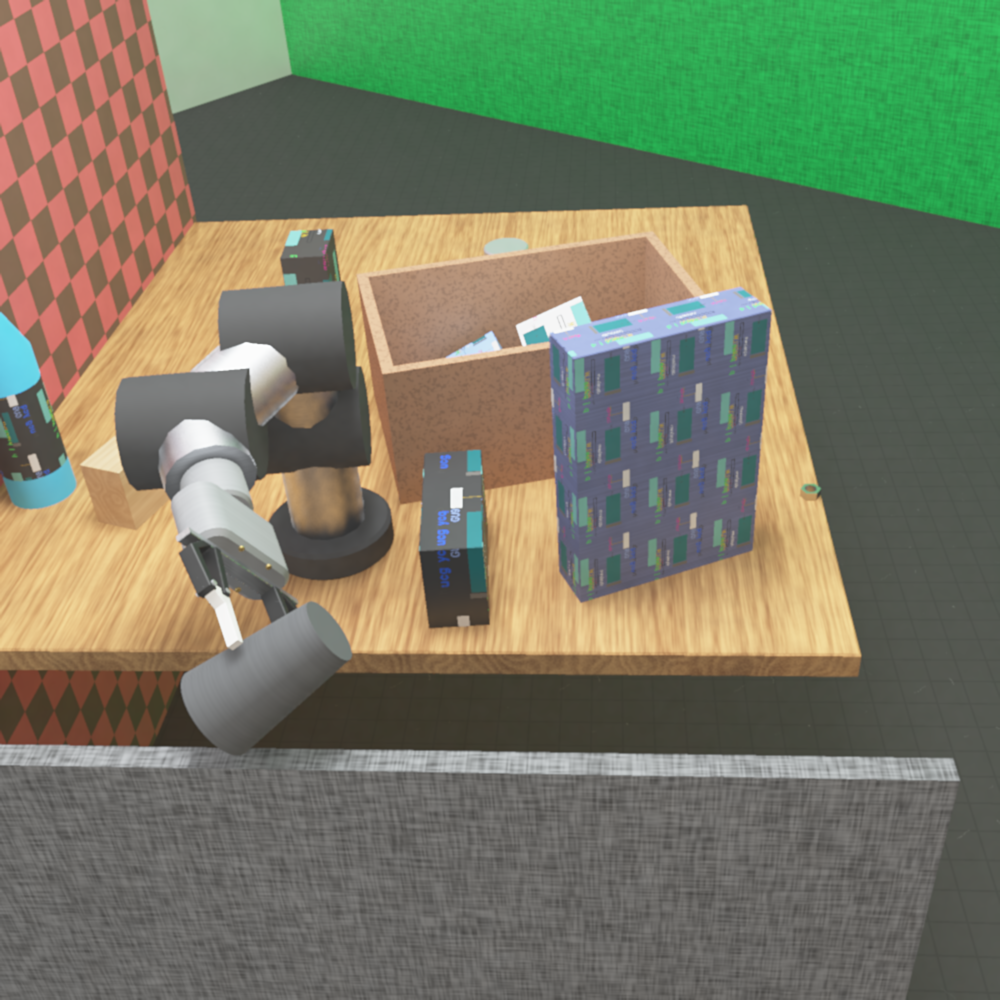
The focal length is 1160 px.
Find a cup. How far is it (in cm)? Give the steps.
Location: (264, 677)
Opposite edges: (196, 724), (346, 637)
Size in pixels = √((346 − 196)² + (724 − 637)²) = 173 px
Physical size ≈ 12.1 cm
Depth = focal length × physical size ÷ size in pixels = 1160 × 12.1 ÷ 173 = 81.1 cm
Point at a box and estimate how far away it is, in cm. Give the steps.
Location: (657, 439)
Opposite edges: (554, 449), (761, 440)
Size in pixels = √((761 − 554)² + (449 − 440)²) = 207 px
Physical size ≈ 20.6 cm
Depth = focal length × physical size ÷ size in pixels = 1160 × 20.6 ÷ 207 = 115.4 cm
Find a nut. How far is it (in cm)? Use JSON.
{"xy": [810, 492], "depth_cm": 127.4}
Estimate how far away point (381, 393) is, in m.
1.318
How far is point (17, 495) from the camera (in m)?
1.352
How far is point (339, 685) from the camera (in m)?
1.944
